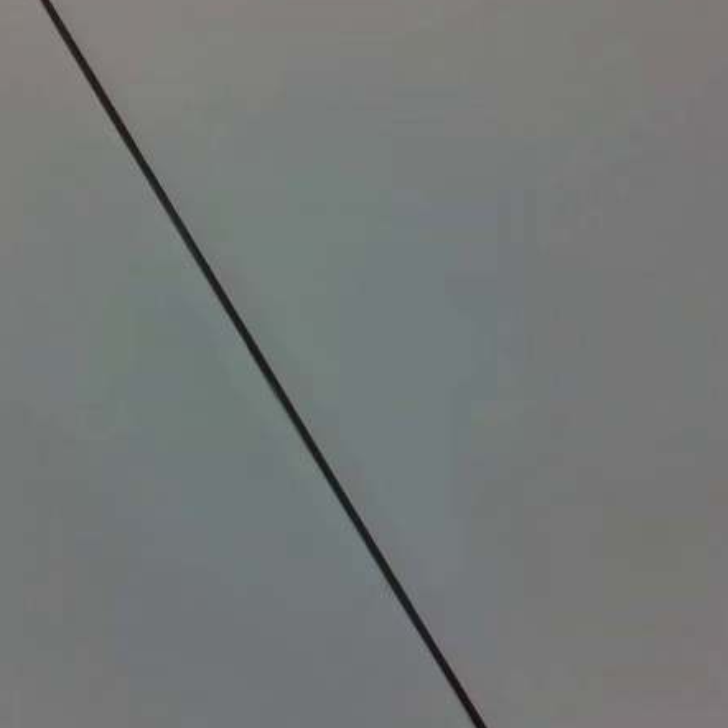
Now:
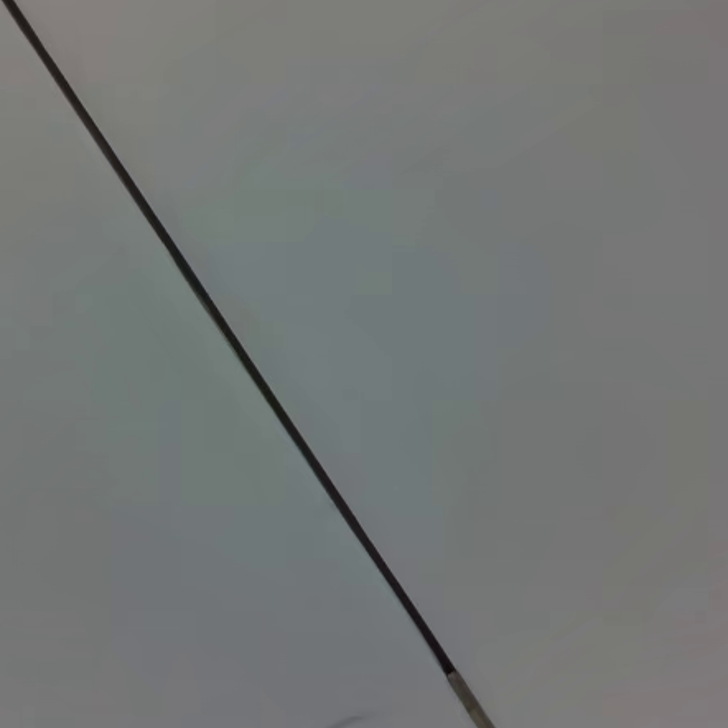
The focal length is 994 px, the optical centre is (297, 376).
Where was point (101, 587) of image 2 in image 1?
[167, 652]
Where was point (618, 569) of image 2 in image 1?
[660, 663]
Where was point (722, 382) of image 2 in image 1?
out of view
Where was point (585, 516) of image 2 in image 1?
[630, 610]
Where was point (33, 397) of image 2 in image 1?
[114, 470]
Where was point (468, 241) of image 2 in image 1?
[525, 343]
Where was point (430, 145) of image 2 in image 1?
[492, 252]
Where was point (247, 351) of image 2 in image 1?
[313, 436]
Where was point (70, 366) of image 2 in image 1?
[148, 442]
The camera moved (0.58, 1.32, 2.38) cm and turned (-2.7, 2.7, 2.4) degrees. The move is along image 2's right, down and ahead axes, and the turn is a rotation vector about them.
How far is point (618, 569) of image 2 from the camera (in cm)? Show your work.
In image 1: (660, 663)
Lens distortion: small
Corrected for the turn = (660, 663) rotated by (2.7, -2.7, -2.4) degrees = (614, 595)
Shift in y = 595 − 569 = 26 px
Pixels from centre = 595 − 376 = 219 px
Depth = (focal length × move down − pixels from centre × move ahead) ÷ shift = (994 × 1.32 − 219 × 2.38) ÷ 26 = (1312.08 − 521.22) ÷ 26 = 790.86 ÷ 26 = 30.4 cm
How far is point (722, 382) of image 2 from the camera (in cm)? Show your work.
In image 1: out of view, so can't triangulate
Depth by eye ≈ 31.4 cm
